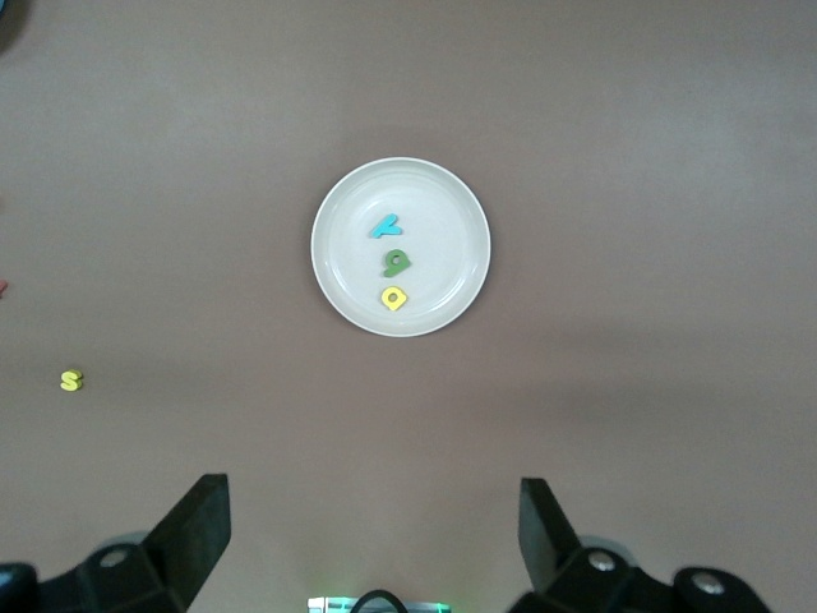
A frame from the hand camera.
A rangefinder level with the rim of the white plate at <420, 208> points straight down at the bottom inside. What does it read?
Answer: Roughly 1.9 centimetres.
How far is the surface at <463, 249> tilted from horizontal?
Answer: Roughly 22 deg.
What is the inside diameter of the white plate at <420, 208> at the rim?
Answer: Roughly 18.6 centimetres.
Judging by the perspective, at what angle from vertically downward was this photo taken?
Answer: Roughly 12 deg.
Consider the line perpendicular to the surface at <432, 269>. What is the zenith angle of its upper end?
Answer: Roughly 1 deg.
